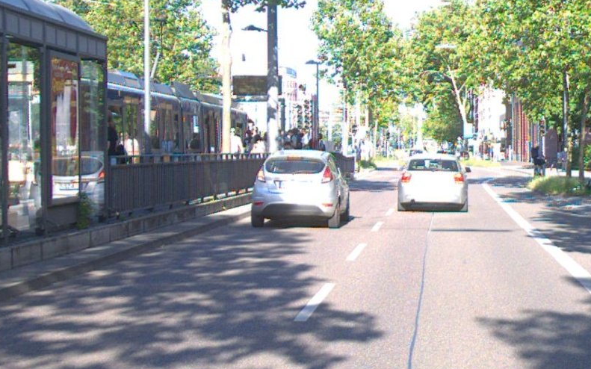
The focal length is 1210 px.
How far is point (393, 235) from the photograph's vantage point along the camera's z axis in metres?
21.6

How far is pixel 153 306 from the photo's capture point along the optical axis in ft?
39.1

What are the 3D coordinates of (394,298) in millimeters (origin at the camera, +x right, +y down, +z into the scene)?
(1043, 1140, 12712)

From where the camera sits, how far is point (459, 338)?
396 inches

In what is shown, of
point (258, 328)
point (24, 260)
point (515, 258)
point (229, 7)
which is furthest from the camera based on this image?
point (229, 7)

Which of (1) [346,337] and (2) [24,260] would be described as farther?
(2) [24,260]

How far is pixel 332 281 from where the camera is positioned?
14.2 metres

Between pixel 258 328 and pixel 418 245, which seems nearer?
pixel 258 328

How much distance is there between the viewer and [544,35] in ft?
167

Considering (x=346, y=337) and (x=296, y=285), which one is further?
(x=296, y=285)

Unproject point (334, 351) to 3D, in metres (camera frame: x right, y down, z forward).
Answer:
(0.30, 1.23, 9.45)

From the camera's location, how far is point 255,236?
21046mm

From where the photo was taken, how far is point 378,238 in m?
20.7

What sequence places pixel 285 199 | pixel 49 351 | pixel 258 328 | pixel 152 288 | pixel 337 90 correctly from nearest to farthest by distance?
pixel 49 351, pixel 258 328, pixel 152 288, pixel 285 199, pixel 337 90

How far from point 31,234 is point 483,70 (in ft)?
115

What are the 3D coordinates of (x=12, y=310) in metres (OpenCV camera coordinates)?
(-2.60, 1.11, 11.77)

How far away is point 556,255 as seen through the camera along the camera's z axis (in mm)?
17789

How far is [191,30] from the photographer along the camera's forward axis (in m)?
73.8

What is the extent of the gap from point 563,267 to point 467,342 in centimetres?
667

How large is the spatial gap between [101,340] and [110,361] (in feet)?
3.14

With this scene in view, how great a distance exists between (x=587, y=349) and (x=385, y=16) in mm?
68569

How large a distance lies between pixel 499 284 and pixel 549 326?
340 cm

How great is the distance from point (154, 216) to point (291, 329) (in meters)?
10.2
